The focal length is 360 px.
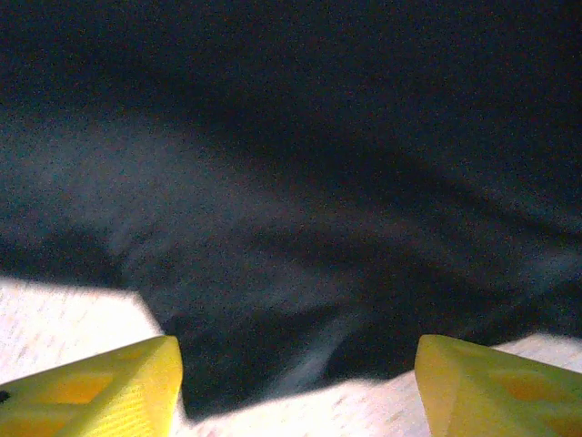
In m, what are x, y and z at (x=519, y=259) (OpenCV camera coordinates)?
(0.089, 0.015, 0.138)

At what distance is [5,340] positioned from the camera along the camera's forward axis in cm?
19.8

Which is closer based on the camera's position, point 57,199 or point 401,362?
point 401,362

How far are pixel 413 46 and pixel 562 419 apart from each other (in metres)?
0.131

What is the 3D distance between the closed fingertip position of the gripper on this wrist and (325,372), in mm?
80

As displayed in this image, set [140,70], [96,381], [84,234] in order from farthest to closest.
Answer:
[84,234]
[140,70]
[96,381]

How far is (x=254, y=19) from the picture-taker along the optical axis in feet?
0.489

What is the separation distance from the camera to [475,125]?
0.139m

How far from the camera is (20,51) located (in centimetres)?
16.6

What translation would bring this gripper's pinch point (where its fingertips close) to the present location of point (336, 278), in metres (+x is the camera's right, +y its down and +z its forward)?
(0.018, -0.010, 0.062)

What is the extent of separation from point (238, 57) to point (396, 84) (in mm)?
67

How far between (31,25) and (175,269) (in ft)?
0.431

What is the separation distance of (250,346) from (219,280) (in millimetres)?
34

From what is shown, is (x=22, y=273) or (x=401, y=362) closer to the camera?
(x=401, y=362)

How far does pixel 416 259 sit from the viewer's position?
0.148 m

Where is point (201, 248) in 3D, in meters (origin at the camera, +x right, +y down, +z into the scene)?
(-0.043, 0.012, 0.167)

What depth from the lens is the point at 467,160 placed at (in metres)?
0.140

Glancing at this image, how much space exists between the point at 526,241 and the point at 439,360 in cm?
8.5

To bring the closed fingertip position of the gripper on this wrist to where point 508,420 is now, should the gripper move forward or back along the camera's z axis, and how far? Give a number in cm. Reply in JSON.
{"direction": "back", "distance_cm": 3.8}

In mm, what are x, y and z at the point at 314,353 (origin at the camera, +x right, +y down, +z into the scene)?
(10, 60, 163)

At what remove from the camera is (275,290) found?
162 mm

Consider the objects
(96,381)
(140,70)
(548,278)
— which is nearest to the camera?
(96,381)

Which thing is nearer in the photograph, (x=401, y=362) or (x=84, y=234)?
(x=401, y=362)

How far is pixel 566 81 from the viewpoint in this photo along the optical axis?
131mm

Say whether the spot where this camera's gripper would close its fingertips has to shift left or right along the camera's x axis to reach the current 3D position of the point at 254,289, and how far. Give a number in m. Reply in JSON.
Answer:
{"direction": "left", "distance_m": 0.019}

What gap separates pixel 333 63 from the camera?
147mm

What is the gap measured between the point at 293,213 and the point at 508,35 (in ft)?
0.354
